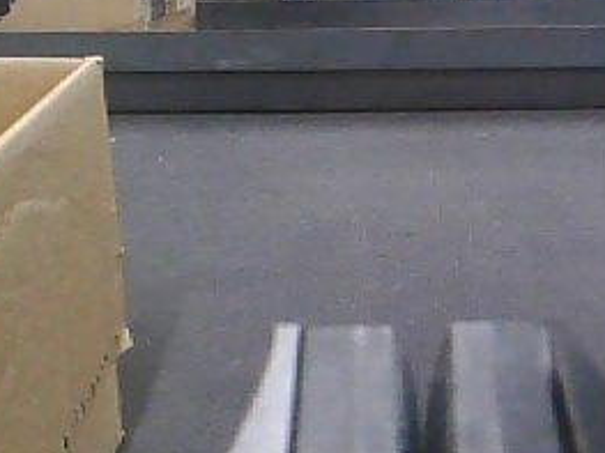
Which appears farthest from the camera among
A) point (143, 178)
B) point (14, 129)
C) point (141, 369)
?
point (143, 178)

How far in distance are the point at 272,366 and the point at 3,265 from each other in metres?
0.325

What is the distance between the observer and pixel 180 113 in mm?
1037

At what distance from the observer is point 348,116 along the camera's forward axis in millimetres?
1003

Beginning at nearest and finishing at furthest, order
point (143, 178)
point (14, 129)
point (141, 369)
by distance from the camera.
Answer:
point (14, 129) < point (141, 369) < point (143, 178)

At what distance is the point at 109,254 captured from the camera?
55.1cm

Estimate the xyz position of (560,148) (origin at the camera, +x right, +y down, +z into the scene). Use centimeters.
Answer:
(20.9, -6.2, 90.8)

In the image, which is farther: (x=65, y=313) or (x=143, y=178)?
(x=143, y=178)

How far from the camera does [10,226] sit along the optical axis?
1.381ft

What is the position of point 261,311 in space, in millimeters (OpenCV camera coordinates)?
(-24, 51, 709)

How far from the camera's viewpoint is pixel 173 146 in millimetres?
963

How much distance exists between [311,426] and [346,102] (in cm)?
93.3

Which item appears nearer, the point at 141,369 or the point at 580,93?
the point at 141,369

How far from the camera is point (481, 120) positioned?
97.0 cm

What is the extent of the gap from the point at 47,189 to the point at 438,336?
0.906 feet

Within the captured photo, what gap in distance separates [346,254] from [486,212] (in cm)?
11.4

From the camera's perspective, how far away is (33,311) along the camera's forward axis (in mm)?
448

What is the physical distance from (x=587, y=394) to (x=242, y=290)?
0.641 metres

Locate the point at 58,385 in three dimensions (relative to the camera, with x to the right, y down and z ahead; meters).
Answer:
(-0.097, 0.063, 0.483)

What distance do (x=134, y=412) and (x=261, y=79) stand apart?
0.459m

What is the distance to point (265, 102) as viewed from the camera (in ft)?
3.372

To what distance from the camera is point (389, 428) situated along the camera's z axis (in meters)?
0.093
